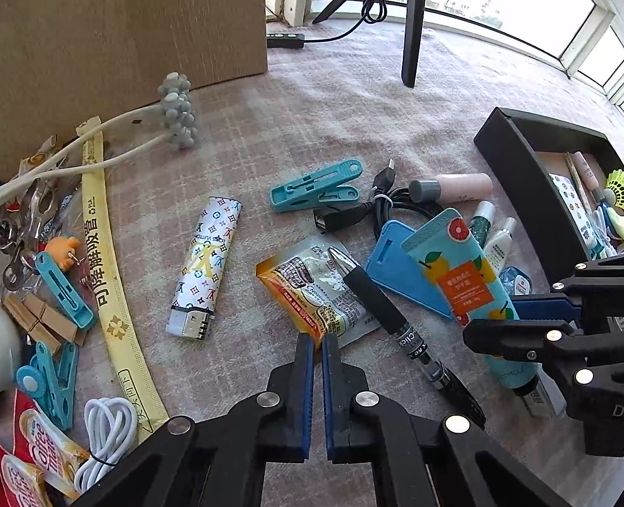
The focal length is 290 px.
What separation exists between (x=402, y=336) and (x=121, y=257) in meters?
0.166

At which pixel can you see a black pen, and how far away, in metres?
(389,318), 0.134 metres

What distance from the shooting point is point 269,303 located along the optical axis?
14.9 centimetres

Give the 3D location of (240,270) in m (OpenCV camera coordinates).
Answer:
(-0.039, 0.009, 0.154)

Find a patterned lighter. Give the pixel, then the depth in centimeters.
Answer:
(203, 271), 14.1 centimeters

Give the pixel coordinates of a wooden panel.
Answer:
(111, 26)

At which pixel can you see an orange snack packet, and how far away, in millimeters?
(314, 295), 130 millimeters

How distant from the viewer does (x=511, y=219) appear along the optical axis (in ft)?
0.583

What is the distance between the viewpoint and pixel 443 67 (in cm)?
28.2

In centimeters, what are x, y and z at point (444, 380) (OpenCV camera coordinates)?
(7.0, 6.7, 13.1)

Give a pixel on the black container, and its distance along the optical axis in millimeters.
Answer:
(525, 167), 176 millimeters

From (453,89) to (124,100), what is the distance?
335 mm

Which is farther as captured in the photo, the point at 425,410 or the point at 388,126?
the point at 388,126

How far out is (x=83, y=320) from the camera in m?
0.123

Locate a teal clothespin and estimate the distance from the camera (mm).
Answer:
[316, 184], 159 mm

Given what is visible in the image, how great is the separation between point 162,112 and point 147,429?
0.181 meters

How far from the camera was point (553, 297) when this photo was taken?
4.08 inches

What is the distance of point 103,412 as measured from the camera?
9.6cm

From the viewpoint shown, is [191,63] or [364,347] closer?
[364,347]

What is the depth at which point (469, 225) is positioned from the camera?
0.183 meters

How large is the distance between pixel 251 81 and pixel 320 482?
0.298 meters

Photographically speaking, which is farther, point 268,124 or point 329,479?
point 268,124

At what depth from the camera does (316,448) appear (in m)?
0.122
